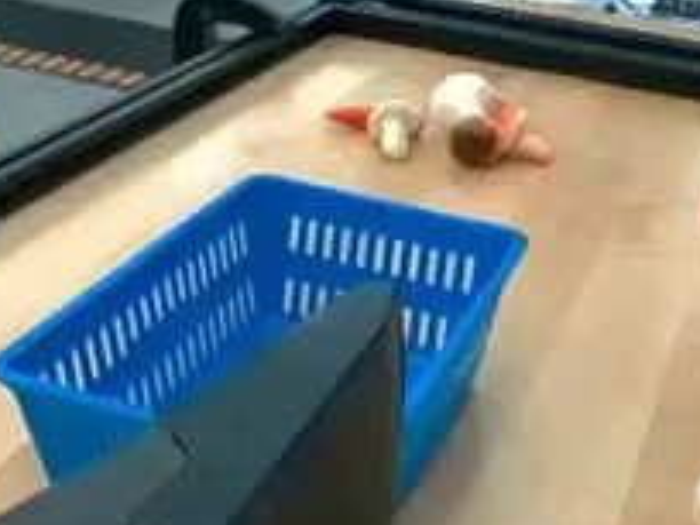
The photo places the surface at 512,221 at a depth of 53.7 cm.
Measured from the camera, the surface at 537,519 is 35.1 cm away.
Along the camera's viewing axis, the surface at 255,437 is 7.5 cm out.
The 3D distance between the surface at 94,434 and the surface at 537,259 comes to 25.2 cm.
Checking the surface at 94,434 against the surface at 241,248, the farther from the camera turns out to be the surface at 241,248.
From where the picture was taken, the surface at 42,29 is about 341.4 cm away.
